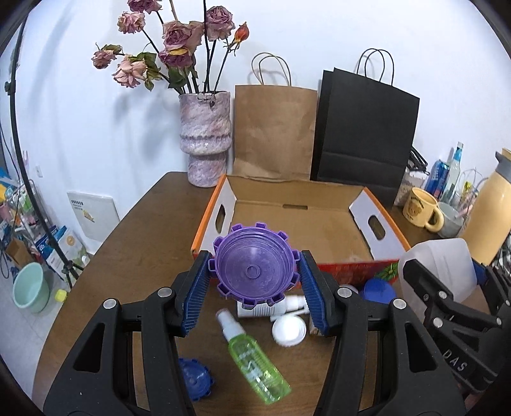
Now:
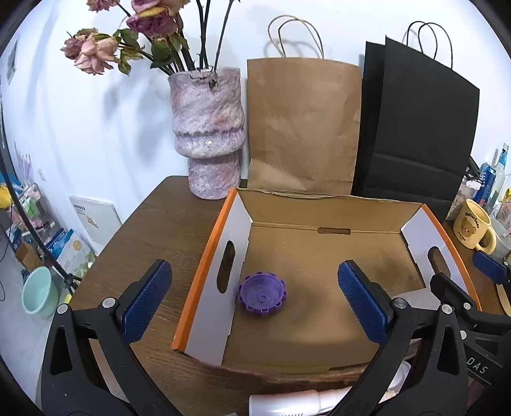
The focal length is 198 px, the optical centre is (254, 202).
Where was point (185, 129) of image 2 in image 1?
[190, 134]
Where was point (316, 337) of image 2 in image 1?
hidden
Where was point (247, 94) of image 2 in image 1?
[234, 110]
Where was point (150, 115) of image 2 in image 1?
[156, 122]
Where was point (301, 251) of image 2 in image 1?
[271, 218]
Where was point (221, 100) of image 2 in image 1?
[217, 115]
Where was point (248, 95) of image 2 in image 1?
[234, 111]
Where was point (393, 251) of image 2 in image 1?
[342, 221]
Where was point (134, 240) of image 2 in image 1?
[148, 213]
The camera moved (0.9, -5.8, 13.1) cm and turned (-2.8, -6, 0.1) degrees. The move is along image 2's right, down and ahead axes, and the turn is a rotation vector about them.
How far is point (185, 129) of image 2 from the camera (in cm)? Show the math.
Same point in image 1: (190, 134)
Lens distortion: too large to triangulate
Depth ≈ 28.2 cm
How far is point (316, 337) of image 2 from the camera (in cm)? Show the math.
Same point in image 1: hidden, so can't triangulate
Depth ≈ 16.7 cm
